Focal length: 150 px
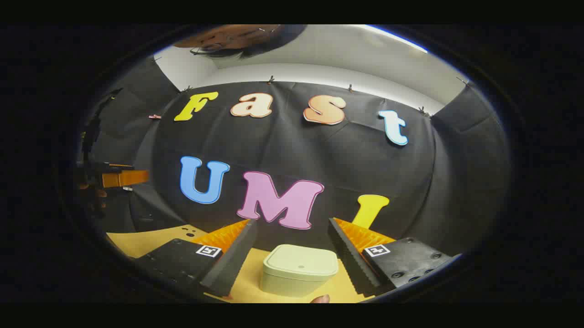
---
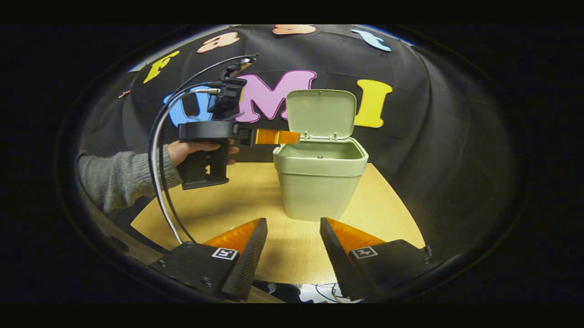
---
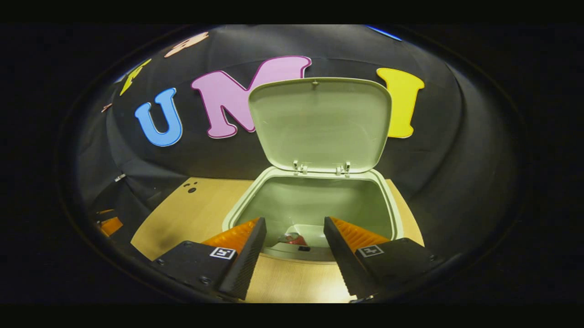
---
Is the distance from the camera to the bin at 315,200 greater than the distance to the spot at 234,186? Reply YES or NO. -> NO
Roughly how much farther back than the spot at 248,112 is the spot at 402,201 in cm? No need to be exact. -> Approx. 7cm
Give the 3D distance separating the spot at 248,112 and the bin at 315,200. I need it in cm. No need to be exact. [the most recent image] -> Approx. 33cm
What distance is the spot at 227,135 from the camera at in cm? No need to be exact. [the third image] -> Approx. 44cm
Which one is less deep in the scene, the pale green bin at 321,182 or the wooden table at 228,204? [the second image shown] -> The pale green bin
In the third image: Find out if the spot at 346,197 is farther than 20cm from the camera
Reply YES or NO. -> YES
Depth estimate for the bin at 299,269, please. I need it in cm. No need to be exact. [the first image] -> Approx. 27cm
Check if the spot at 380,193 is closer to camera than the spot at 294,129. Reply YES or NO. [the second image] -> NO
